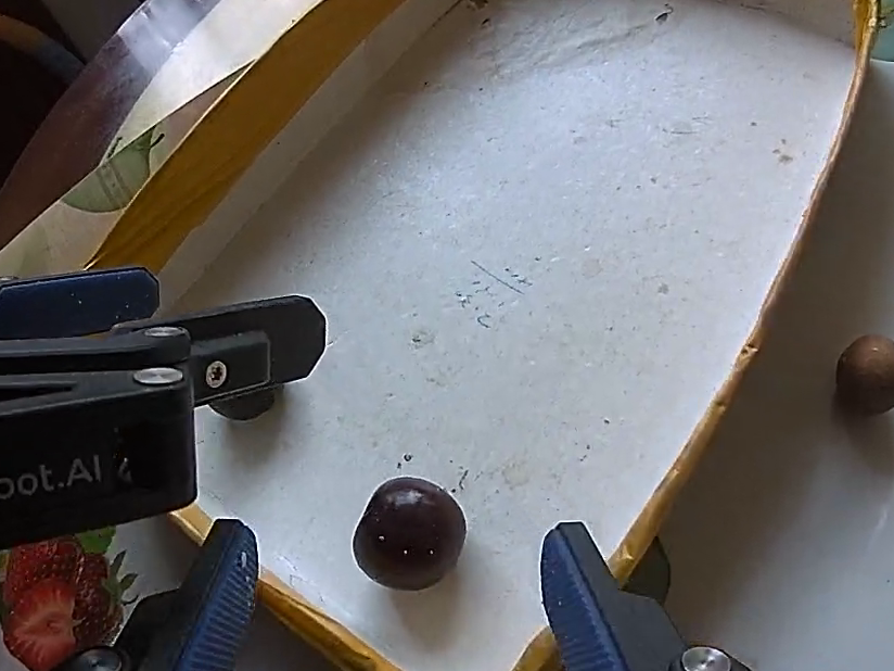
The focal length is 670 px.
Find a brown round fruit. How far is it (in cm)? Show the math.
Location: (409, 539)
Opposite edges: (385, 586), (435, 485)
Span in pixels = sqrt((435 - 385)**2 + (586 - 485)**2) = 113 px
Actual span ~ 2.8 cm
Distance = focal length * actual span / span in pixels = 670 * 2.8 / 113 = 16.6 cm
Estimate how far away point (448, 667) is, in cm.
15.8
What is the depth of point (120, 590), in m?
0.20
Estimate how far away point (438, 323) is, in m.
0.21
